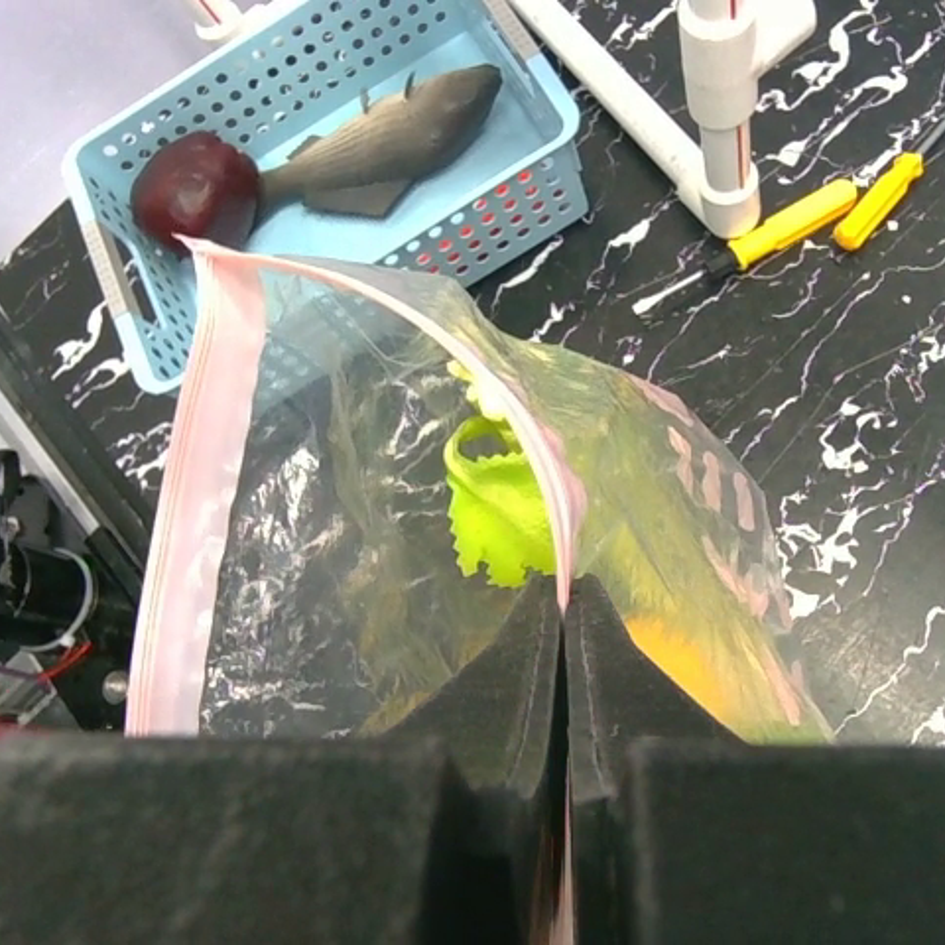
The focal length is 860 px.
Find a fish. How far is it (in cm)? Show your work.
Pixel: (355, 168)
Edge pixels: (309, 207), (490, 65)
Size in the image = √((490 - 309)² + (207 - 65)²) = 230 px
Physical size ≈ 15.5 cm
Distance from the camera = focal length · physical size / size in the image = 860 · 15.5 / 230 = 58.0 cm
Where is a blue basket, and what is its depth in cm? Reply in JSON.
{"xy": [268, 93], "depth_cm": 59.2}
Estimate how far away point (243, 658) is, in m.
0.190
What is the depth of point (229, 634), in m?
0.190
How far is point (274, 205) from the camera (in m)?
0.596
